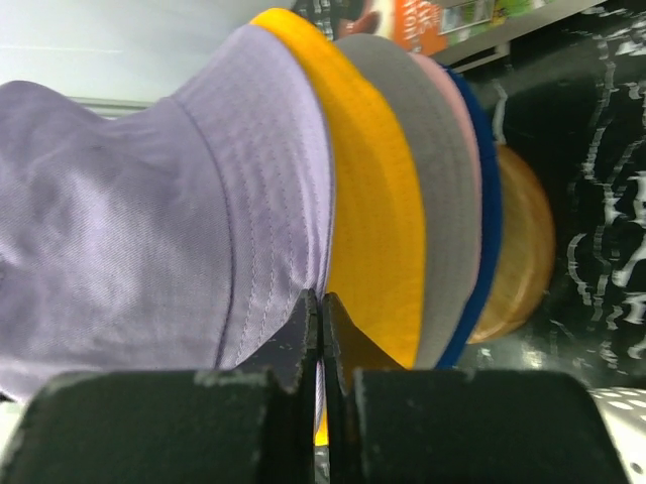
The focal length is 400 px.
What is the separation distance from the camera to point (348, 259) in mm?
155

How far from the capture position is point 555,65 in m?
0.228

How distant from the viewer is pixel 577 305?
0.746 ft

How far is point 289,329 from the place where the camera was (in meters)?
0.102

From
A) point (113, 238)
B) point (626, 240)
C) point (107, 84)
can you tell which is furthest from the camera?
point (107, 84)

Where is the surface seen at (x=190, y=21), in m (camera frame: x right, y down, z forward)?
(-0.204, -0.335, 0.583)

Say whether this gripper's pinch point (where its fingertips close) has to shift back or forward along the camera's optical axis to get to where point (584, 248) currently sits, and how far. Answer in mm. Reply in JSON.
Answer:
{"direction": "forward", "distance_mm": 72}

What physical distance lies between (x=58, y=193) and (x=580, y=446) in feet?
0.609

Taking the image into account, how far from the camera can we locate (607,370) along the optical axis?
8.47 inches

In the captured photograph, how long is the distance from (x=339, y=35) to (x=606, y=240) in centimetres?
33.8

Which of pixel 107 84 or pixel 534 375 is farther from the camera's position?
pixel 107 84

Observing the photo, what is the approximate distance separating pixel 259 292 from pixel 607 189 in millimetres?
190

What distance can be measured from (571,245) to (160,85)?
797mm

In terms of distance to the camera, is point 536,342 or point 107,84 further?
point 107,84

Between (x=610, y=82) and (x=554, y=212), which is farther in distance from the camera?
(x=554, y=212)

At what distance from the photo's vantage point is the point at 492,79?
26.9cm

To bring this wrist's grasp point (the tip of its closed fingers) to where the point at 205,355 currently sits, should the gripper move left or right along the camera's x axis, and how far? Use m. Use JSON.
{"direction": "left", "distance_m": 0.048}

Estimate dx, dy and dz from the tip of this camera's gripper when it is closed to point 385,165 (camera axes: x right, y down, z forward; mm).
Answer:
(25, -51, 6)

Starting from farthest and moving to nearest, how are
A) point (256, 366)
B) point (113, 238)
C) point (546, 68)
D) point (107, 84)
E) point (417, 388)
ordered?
1. point (107, 84)
2. point (546, 68)
3. point (113, 238)
4. point (256, 366)
5. point (417, 388)

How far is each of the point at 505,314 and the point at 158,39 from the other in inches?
25.61

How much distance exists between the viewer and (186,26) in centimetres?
59.4

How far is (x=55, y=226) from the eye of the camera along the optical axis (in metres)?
0.159

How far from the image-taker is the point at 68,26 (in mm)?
564

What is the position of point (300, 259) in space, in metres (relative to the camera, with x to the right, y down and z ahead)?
(-0.010, 0.005, 0.154)

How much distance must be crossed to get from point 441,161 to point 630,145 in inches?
4.20

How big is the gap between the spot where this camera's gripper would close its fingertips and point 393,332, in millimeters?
34

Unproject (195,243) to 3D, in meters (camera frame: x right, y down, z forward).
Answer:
(-0.053, -0.001, 0.159)
